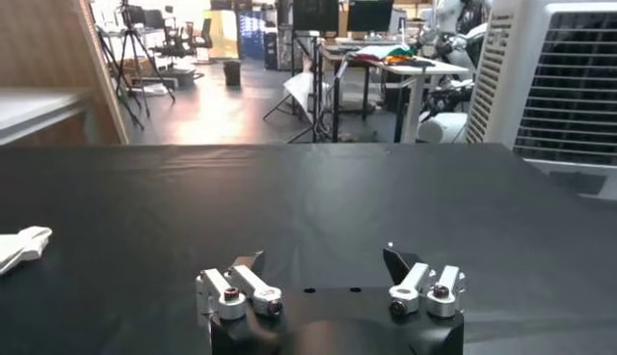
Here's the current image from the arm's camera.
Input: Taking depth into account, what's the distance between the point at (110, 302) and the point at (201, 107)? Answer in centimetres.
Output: around 387.5 centimetres
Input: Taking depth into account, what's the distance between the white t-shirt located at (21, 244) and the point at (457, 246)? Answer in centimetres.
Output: around 47.9 centimetres
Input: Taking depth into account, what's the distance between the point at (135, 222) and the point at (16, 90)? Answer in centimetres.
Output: around 113.0 centimetres
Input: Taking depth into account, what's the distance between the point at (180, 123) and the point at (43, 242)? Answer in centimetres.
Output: around 319.1 centimetres
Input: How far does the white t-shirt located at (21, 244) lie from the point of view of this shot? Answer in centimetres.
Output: around 33.5 centimetres
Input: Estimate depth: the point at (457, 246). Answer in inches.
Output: around 14.3 inches
